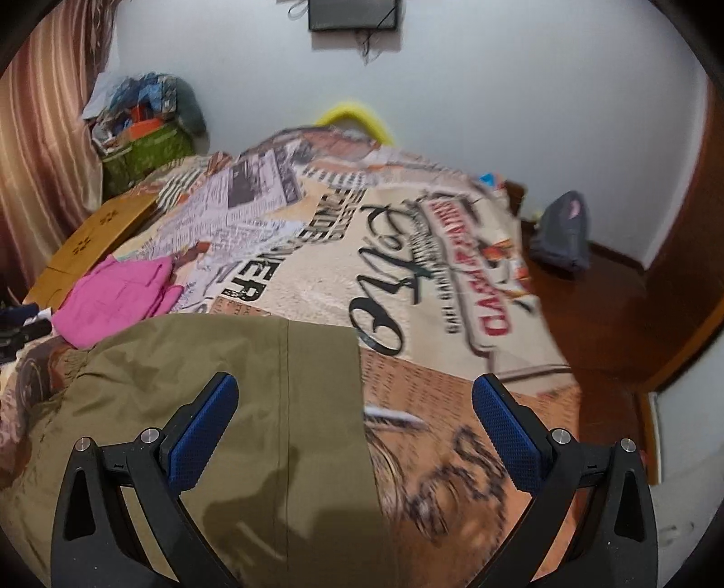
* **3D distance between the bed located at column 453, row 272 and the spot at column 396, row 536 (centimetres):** 27.4
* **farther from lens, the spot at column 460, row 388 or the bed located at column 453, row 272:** bed located at column 453, row 272
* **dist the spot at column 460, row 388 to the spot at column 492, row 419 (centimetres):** 16.2
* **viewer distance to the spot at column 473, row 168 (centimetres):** 123.1
